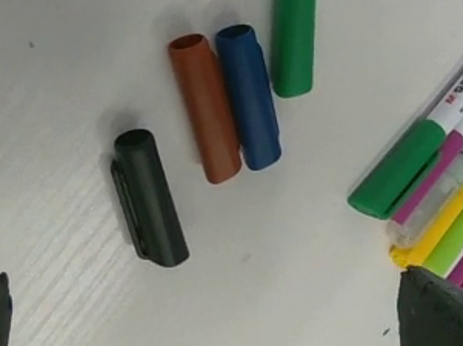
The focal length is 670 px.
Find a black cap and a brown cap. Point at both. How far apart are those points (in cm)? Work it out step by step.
Black cap: at (134, 168), depth ≈ 17.8 cm
Brown cap: at (193, 57), depth ≈ 17.3 cm
Difference across the image ≈ 3.3 cm
Depth difference = 17.8 − 17.3 = 0.5 cm
Total distance = √(difference across the image² + depth difference²) = √(3.3² + 0.5²) = 3.3 cm
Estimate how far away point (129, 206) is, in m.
0.187
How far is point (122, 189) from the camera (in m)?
0.183
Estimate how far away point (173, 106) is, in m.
0.186
